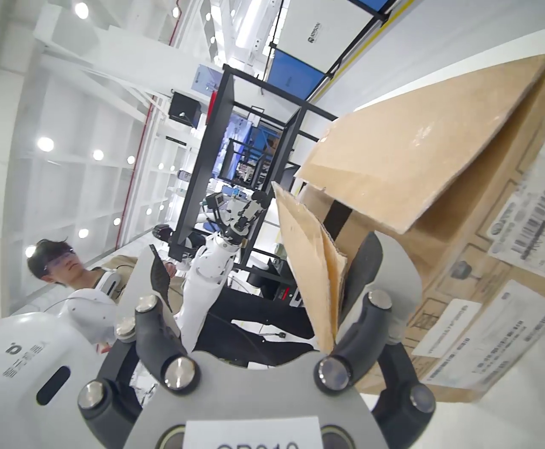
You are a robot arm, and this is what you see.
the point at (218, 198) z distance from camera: 0.54m.
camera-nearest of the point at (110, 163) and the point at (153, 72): The point at (153, 72).
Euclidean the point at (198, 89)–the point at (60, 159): 3.05m.
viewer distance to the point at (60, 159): 3.78m.
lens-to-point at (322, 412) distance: 0.06m.
